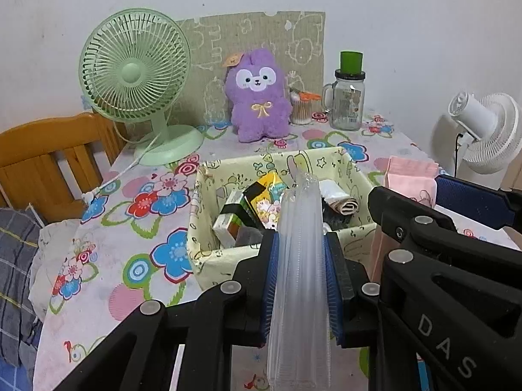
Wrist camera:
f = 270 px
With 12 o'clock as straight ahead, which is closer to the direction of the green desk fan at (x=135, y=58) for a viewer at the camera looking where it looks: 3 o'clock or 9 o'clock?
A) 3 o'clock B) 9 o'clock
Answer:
B)
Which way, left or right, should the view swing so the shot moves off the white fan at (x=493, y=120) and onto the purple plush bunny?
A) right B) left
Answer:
B)
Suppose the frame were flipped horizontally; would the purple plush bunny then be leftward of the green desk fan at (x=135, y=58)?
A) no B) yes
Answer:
B)
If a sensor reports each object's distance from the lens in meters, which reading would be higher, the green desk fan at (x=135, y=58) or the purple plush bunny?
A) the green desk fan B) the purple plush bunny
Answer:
B)
